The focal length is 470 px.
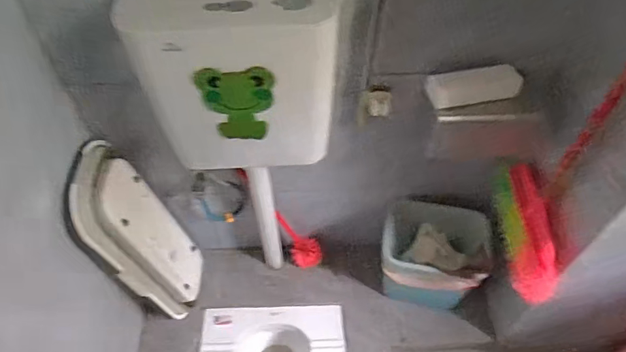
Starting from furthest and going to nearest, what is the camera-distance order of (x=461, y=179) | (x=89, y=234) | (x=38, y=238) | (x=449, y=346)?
(x=449, y=346), (x=461, y=179), (x=89, y=234), (x=38, y=238)

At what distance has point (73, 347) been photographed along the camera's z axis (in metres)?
0.97

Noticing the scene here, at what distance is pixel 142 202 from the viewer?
1.10m

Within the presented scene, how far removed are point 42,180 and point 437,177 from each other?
36.95 inches

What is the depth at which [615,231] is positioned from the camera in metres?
1.16

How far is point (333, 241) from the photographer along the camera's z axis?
144.0 cm

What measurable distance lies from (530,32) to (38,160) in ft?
3.24

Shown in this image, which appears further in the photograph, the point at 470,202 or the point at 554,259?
the point at 470,202

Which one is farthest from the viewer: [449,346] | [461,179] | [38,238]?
[449,346]

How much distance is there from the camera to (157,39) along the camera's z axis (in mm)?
747

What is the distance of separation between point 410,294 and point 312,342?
0.32 meters

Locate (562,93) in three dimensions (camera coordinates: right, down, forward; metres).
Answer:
(0.493, -0.162, 0.930)

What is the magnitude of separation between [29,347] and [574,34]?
1152mm

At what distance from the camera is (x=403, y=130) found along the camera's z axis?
126.5 centimetres

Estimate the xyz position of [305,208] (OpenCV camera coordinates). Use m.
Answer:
(-0.024, 0.101, 1.441)

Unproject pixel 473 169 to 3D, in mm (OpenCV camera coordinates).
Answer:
(396, -16, 1163)

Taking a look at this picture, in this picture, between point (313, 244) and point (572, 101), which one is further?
point (313, 244)

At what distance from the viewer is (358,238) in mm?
1416

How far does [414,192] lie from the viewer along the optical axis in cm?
133.0

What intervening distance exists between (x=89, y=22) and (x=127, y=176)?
34.4cm

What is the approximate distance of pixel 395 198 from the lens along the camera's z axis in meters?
1.36

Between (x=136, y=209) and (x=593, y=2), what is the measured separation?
3.303 feet

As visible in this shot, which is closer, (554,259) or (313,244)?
(554,259)
